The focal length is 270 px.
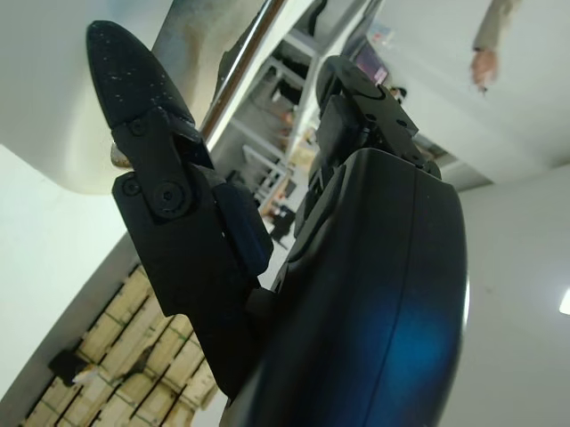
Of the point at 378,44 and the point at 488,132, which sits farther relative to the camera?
the point at 488,132

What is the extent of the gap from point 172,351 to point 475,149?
4124 millimetres

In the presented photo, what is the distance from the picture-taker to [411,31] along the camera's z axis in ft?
7.87

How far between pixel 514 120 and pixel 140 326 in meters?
4.40

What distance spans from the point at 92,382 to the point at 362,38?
11.713ft

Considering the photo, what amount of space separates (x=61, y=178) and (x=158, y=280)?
0.265 feet

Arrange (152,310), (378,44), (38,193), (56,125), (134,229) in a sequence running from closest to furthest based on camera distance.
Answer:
1. (134,229)
2. (56,125)
3. (38,193)
4. (378,44)
5. (152,310)

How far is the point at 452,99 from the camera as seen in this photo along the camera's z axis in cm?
269.8

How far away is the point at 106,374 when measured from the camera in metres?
2.60

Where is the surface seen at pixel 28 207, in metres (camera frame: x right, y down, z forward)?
(-0.286, -0.001, 0.306)

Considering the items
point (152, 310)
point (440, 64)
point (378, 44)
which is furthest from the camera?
point (152, 310)

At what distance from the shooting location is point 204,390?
2905 millimetres

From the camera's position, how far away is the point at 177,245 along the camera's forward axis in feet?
0.23

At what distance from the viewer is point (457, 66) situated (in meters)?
2.44

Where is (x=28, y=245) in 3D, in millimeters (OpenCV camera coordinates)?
(-324, 49, 345)

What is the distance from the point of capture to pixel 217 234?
0.07 m

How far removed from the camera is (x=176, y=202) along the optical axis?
7.1 centimetres

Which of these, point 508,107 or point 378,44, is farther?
point 508,107

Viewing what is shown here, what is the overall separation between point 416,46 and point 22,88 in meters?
3.13

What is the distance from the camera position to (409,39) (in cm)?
245.9

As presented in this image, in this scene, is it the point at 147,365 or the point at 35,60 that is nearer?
the point at 35,60

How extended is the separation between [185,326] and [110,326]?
766mm

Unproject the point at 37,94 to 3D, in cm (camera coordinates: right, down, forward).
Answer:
(-8.6, -4.2, 9.5)
